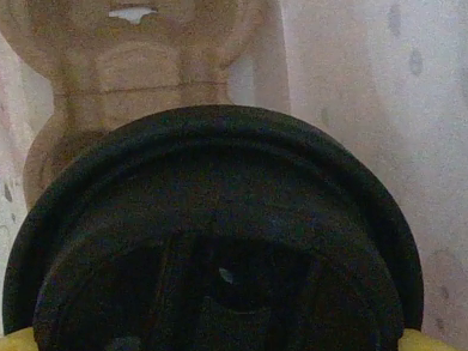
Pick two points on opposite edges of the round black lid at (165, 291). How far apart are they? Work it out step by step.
Real size ≈ 8.2 cm
Edges: (5, 291), (421, 291)
Apparent size = 421 − 5 = 416 px
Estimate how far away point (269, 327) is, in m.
0.077
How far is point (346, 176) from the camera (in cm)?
8.6
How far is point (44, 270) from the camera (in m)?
0.091
